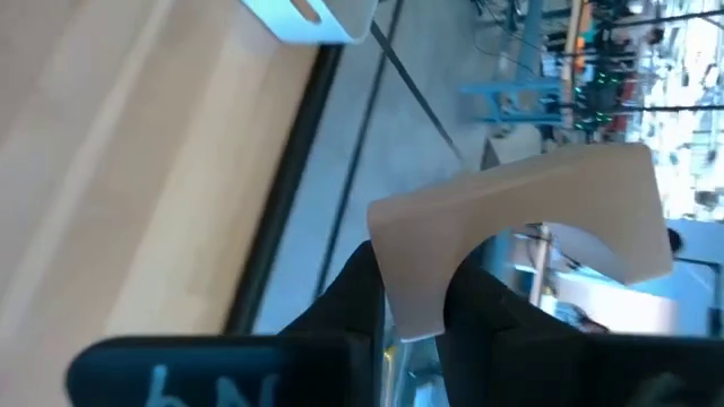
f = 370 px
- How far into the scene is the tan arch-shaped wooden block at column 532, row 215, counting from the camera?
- Close to 0.082m.
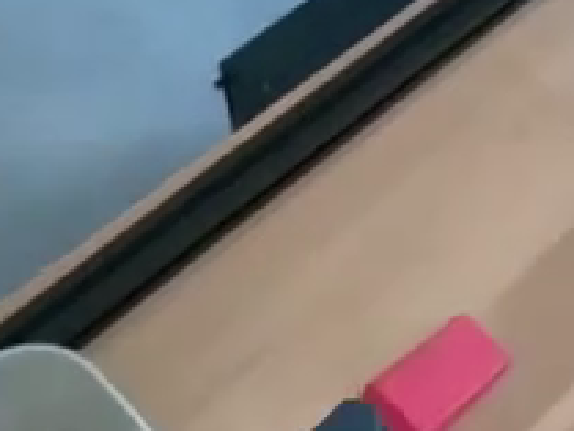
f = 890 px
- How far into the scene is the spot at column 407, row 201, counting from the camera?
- Close to 0.391m.
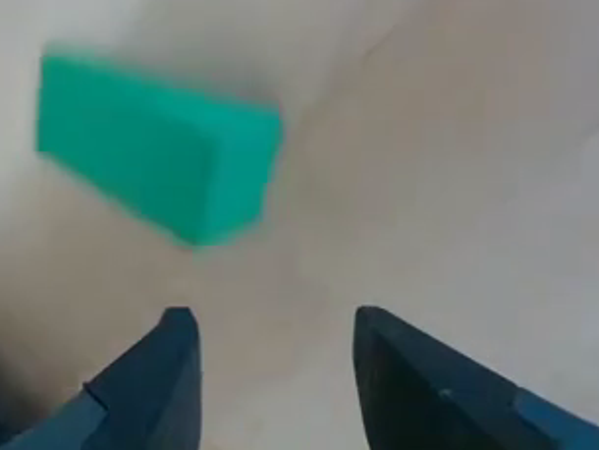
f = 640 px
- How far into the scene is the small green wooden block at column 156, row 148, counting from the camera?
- Close to 0.144m.
